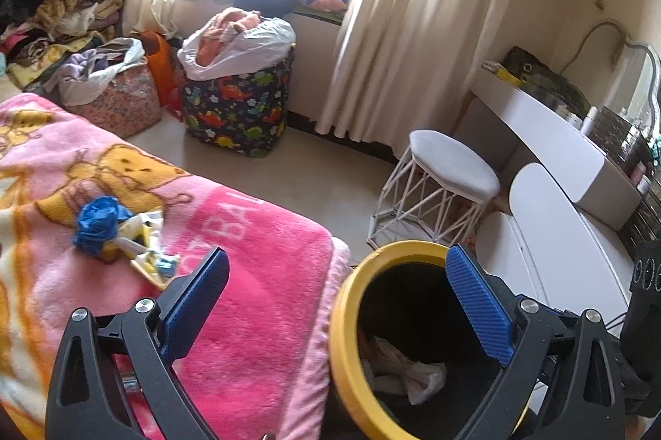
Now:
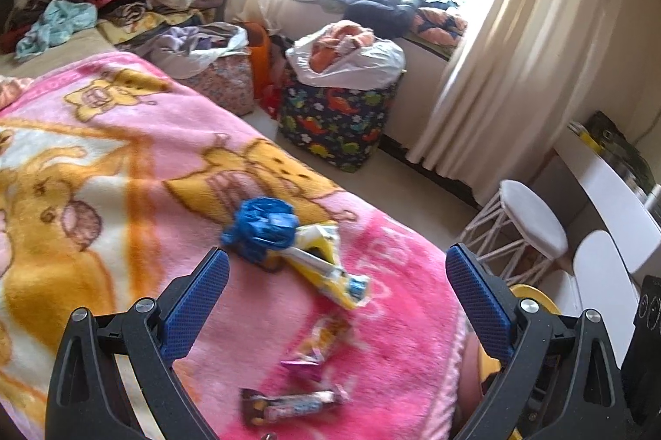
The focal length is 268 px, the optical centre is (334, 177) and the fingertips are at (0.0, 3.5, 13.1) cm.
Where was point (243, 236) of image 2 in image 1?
[79, 234]
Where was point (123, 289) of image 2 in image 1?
[13, 295]
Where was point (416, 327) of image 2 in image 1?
[251, 305]
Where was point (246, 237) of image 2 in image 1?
[79, 235]
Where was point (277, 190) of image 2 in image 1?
[115, 188]
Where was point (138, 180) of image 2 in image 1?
[20, 206]
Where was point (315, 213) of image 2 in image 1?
[149, 202]
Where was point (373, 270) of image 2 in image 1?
[205, 249]
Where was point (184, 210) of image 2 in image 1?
[48, 222]
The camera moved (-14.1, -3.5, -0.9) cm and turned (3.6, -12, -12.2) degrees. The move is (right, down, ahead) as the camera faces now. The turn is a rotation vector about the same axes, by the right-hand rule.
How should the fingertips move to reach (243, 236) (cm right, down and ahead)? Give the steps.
In image 1: (79, 234)
Lens distortion: too large to triangulate
Depth by eye ≈ 23.5 cm
Right of the camera ≈ -8.5 cm
Down from the camera ≈ 5.5 cm
From the fingertips = (right, down, depth) − fingertips = (-8.5, 5.5, 23.5) − (0.0, 3.5, 13.1) = (-8.5, 2.0, 10.4) cm
Would the fingertips close on that exact spot? no
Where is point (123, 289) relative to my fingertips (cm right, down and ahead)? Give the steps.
In image 1: (13, 295)
Lens distortion: too large to triangulate
Depth by eye ≈ 15.2 cm
Right of the camera ≈ -17.0 cm
Down from the camera ≈ 9.1 cm
From the fingertips = (right, down, depth) − fingertips = (-17.0, 9.1, 15.2) − (0.0, 3.5, 13.1) = (-17.0, 5.6, 2.1) cm
Would the fingertips close on that exact spot? no
